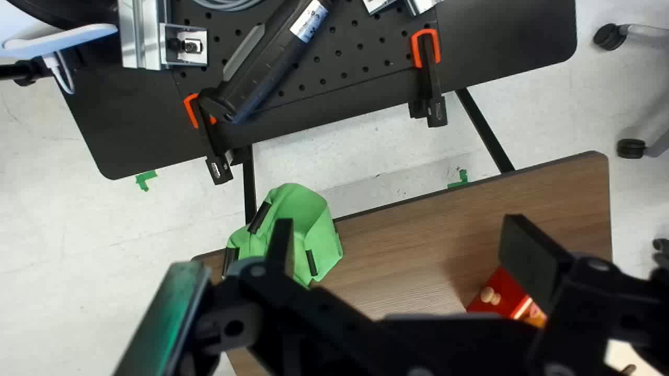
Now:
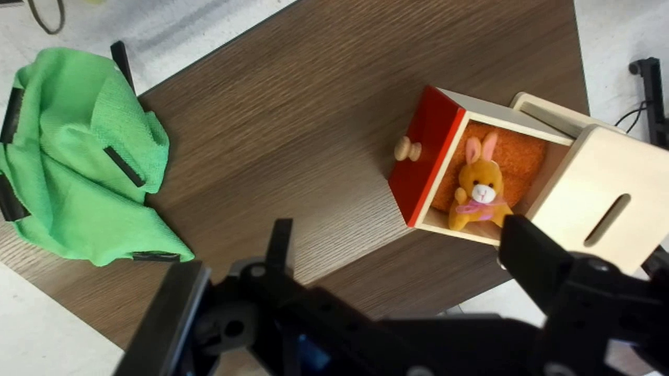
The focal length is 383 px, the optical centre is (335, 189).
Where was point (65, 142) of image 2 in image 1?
hidden
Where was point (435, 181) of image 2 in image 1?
hidden
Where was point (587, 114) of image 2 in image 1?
hidden
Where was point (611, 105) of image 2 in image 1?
[634, 270]
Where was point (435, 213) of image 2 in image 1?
hidden
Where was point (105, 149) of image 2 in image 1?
[307, 251]
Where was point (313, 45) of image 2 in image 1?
[445, 217]
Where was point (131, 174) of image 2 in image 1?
[312, 267]
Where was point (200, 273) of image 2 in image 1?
on the gripper
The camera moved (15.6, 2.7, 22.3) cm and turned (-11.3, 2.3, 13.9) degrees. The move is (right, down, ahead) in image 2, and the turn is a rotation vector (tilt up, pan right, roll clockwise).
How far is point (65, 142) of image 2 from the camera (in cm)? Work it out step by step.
Match in image 1: hidden, so can't triangulate
Estimated depth ≈ 35.1 cm
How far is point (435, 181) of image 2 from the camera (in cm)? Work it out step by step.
Match in image 1: hidden, so can't triangulate
Estimated depth ≈ 34.5 cm
